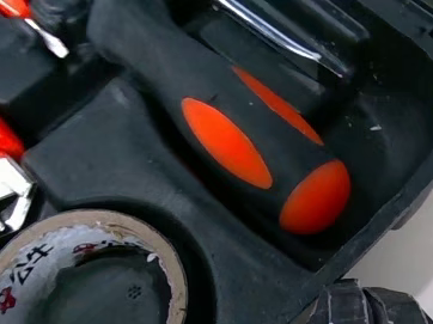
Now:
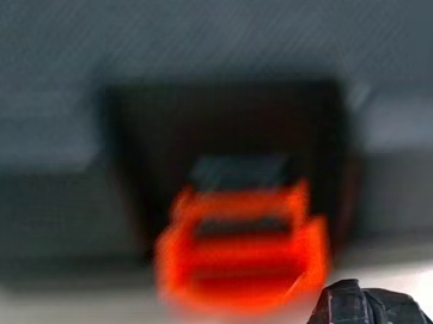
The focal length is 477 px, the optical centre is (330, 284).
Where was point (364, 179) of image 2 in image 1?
moved
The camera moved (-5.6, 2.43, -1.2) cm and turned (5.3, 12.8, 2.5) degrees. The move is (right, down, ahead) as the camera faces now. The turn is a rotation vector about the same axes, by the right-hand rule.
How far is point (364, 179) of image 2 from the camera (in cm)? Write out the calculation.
In image 1: it moved, so can't triangulate
Estimated depth ≈ 7.5 cm
